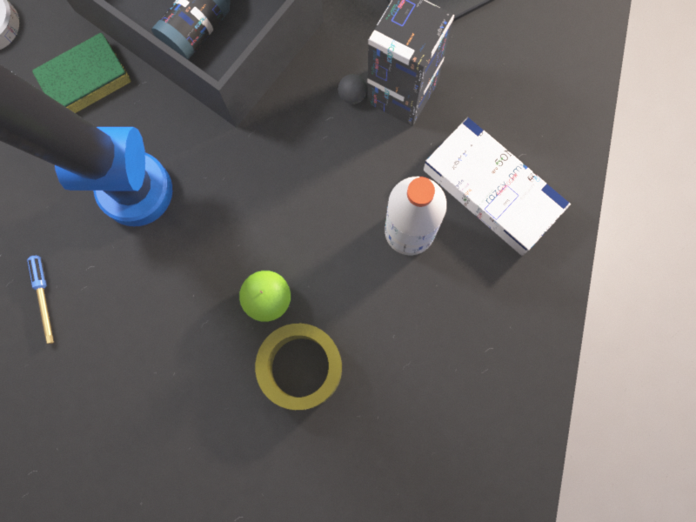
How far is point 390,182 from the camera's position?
957 millimetres

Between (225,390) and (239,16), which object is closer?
(225,390)

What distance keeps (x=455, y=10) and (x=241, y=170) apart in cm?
37.6

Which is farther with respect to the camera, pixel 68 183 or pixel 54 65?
pixel 54 65

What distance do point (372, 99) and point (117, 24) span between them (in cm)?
34.6

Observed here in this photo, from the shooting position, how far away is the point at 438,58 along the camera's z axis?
87.4 cm

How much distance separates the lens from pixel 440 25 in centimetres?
80.7

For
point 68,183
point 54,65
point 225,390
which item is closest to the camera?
point 68,183

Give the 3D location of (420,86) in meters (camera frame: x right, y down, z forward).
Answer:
(0.088, -0.211, 0.850)

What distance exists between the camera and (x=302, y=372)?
2.985 feet

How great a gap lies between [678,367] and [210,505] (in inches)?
54.40

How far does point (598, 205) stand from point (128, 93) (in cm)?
66.8

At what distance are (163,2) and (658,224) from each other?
56.13 inches

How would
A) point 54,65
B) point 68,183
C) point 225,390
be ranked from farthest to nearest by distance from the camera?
point 54,65, point 225,390, point 68,183

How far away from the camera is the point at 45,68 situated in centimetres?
96.6

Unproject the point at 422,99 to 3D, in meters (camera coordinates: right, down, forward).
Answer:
(0.098, -0.212, 0.923)

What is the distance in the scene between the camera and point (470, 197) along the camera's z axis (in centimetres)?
90.9

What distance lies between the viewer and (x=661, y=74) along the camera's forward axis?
6.449ft

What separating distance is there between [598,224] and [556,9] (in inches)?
12.50

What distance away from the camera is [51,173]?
3.179ft

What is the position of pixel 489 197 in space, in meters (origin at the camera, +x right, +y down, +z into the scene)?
(0.183, -0.082, 0.909)

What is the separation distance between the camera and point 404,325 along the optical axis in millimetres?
919
